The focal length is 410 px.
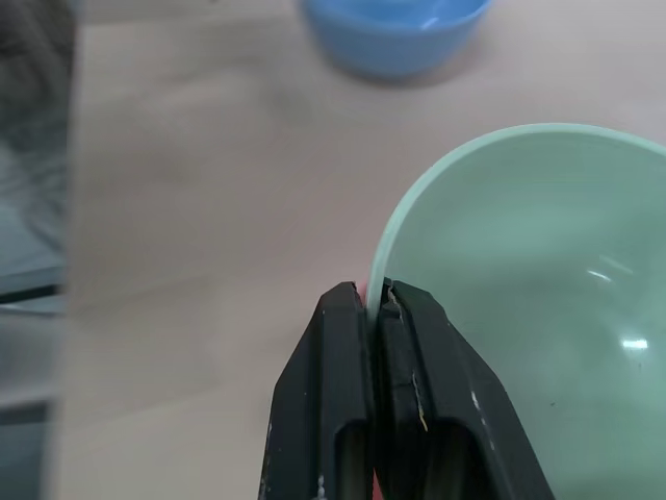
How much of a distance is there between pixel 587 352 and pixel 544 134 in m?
0.080

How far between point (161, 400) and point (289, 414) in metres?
0.150

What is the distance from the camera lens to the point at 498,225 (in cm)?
12.4

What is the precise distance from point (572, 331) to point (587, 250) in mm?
28

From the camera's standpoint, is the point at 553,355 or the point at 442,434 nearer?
the point at 442,434

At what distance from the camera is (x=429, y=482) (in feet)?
0.201

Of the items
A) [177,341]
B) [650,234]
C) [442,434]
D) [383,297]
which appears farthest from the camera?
[177,341]

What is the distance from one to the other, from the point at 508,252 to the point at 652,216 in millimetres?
41

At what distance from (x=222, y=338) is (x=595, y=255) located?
15.9cm

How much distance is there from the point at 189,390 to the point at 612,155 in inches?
7.25

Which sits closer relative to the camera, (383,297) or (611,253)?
(383,297)

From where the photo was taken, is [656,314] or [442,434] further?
[656,314]

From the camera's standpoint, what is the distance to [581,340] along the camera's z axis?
0.137 meters

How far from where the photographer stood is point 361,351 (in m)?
0.067

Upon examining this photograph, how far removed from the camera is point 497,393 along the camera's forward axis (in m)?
0.062

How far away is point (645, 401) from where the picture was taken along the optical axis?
0.425 feet

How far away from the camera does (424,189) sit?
0.089 meters

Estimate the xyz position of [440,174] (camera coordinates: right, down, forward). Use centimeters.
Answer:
(2.5, -1.7, 9.1)

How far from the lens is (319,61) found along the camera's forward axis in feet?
0.927

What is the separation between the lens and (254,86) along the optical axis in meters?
0.272

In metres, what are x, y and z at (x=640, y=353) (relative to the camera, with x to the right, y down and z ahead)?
(0.103, 0.034, 0.133)

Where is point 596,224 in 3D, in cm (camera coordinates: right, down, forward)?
(8.5, -0.8, 12.8)

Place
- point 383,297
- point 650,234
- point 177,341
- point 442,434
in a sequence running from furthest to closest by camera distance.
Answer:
point 177,341 → point 650,234 → point 383,297 → point 442,434
